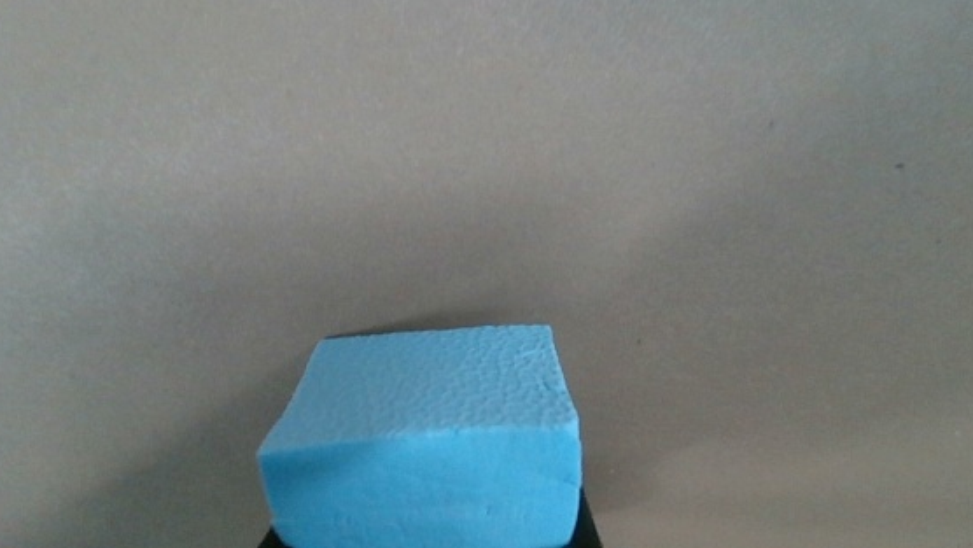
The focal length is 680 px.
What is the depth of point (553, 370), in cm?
14.0
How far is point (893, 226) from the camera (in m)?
0.17
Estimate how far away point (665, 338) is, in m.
0.18
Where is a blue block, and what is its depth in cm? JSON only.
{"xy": [419, 459], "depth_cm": 12.3}
